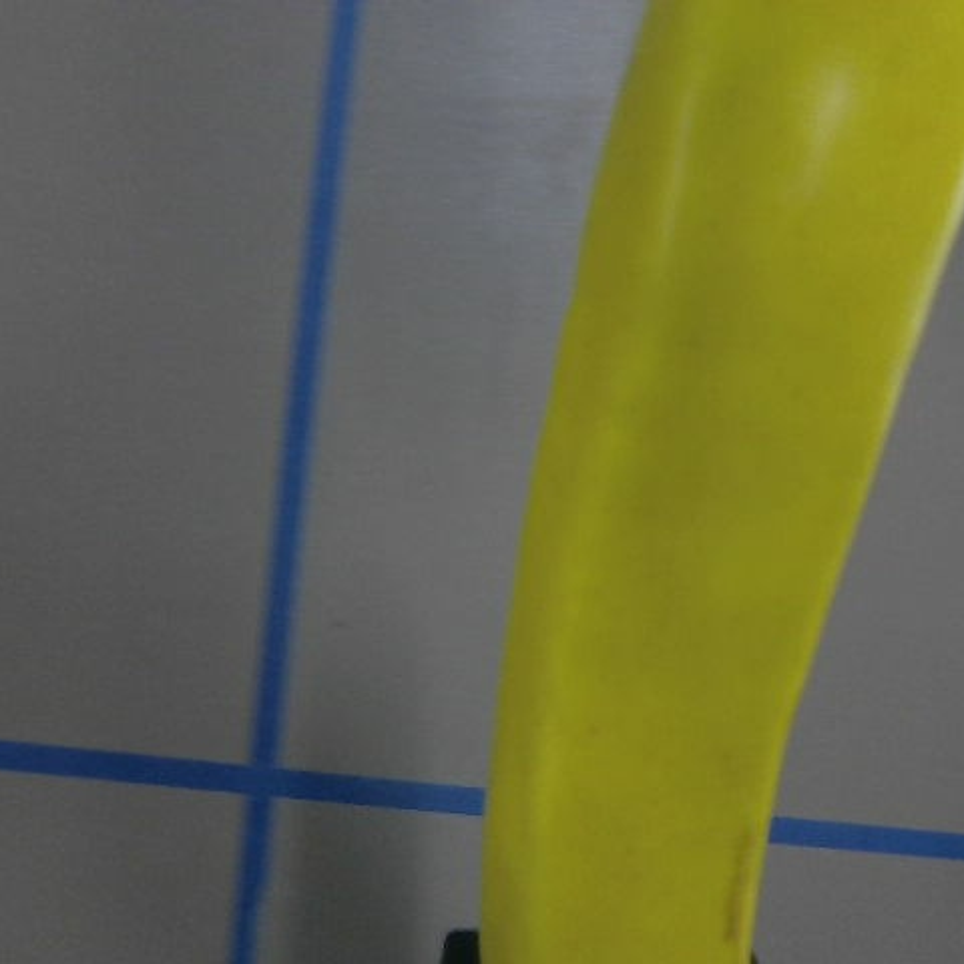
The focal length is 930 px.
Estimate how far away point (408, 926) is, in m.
0.314
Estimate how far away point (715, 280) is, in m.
0.105
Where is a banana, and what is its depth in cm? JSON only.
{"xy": [798, 141], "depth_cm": 10.1}
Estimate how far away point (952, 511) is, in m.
0.335
